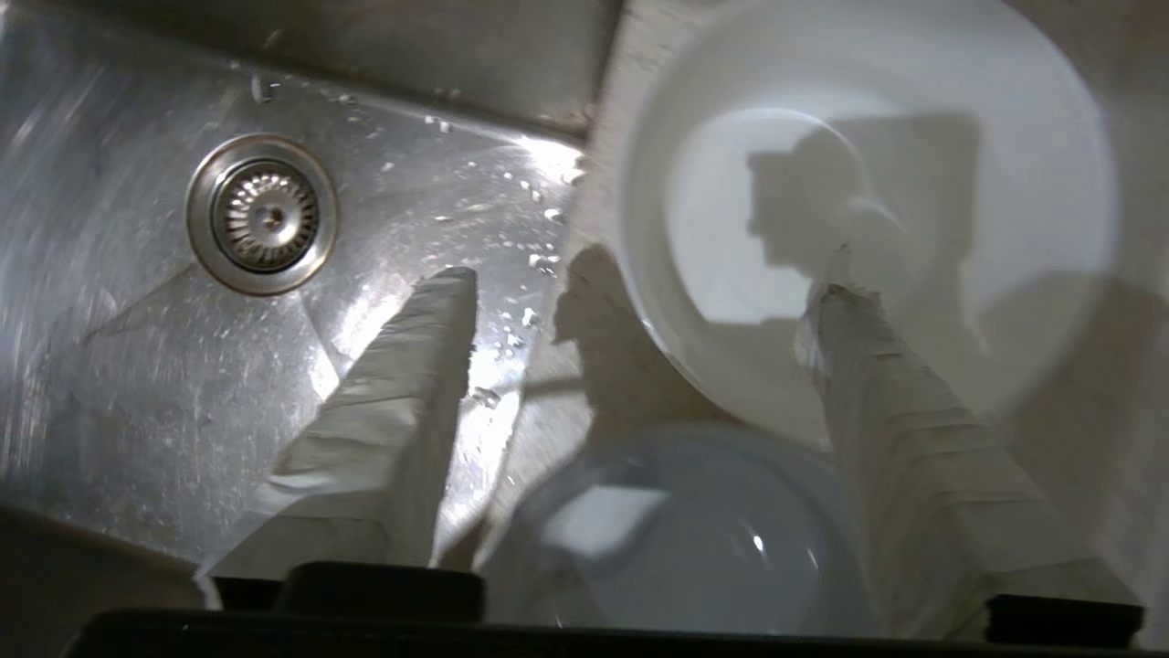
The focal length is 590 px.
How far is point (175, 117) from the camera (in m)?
0.439
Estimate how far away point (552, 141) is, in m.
0.409
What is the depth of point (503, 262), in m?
0.415
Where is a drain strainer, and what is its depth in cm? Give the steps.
Position in the image: (261, 204)
Endpoints: (262, 135), (262, 294)
Apparent span = 294 − 135 = 159 px
True span ≈ 11.9 cm
Distance from the camera = focal length × true span ÷ apparent span = 590 × 11.9 ÷ 159 = 44.2 cm
